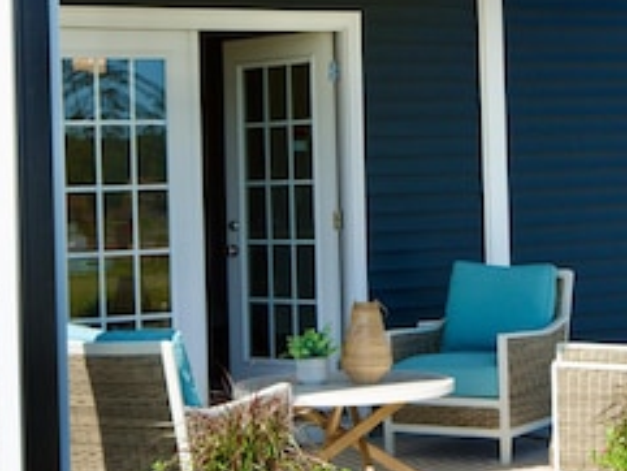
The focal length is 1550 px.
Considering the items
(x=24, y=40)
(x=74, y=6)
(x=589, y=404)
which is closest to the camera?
(x=24, y=40)

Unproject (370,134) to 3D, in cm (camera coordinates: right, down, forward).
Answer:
(29, -51, 772)

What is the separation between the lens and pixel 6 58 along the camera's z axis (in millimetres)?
4196

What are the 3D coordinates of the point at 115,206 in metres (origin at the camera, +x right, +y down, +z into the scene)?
(-0.93, -0.14, 7.37)

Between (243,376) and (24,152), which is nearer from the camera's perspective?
(24,152)

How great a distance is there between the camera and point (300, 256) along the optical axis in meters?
8.02

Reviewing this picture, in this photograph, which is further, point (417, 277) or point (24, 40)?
point (417, 277)

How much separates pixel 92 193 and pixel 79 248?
261 mm

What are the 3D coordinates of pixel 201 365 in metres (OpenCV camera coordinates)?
(-0.53, 0.61, 7.47)

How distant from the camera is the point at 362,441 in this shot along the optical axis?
19.7ft

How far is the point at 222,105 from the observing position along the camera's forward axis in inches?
358

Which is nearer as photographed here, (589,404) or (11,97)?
(11,97)

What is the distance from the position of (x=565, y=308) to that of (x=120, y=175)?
7.14ft

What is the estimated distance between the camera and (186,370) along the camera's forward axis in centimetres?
509

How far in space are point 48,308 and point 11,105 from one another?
55cm

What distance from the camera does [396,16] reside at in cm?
777

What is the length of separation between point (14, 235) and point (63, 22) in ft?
9.75

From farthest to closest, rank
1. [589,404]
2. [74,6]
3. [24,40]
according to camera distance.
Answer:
[74,6] → [589,404] → [24,40]

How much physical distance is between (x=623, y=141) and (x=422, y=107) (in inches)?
48.3

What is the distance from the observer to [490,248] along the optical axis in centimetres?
793

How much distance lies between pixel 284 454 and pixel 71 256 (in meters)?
2.87

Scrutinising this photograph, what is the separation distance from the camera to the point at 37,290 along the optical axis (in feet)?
13.6

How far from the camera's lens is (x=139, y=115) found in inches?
291
